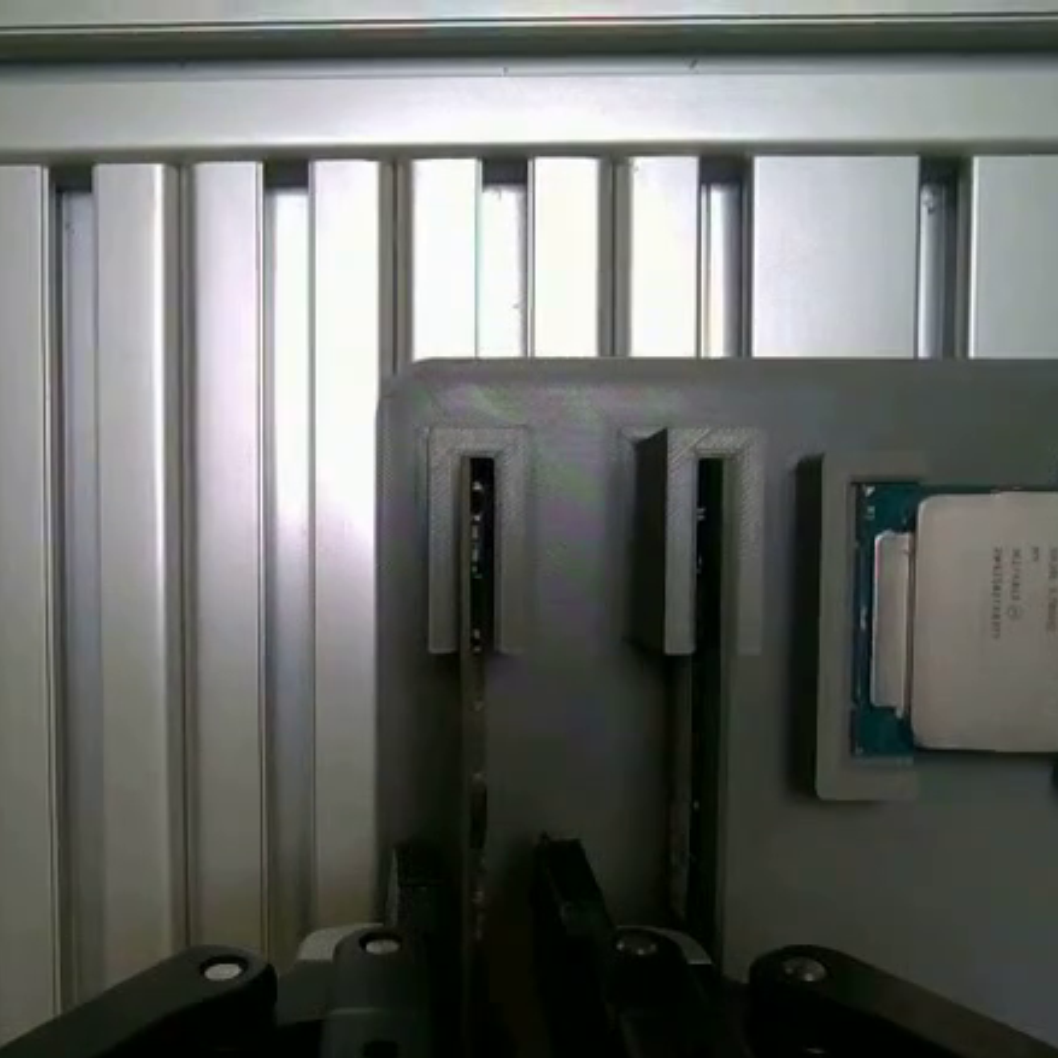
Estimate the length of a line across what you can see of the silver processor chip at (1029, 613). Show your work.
Actual size ≈ 4.2 cm
Edge pixels: (1025, 749), (1033, 491)
Size in pixels = √((1033 - 1025)² + (749 - 491)²) = 258 px
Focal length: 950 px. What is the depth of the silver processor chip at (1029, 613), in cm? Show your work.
Depth = focal length × actual size / size in pixels = 950 × 4.2 / 258 = 15.5 cm
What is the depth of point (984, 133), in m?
0.171
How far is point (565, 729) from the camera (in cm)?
16.9
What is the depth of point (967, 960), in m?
0.169
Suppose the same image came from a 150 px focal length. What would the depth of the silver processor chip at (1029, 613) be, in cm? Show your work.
Depth = focal length × actual size / size in pixels = 150 × 4.2 / 258 = 2.4 cm
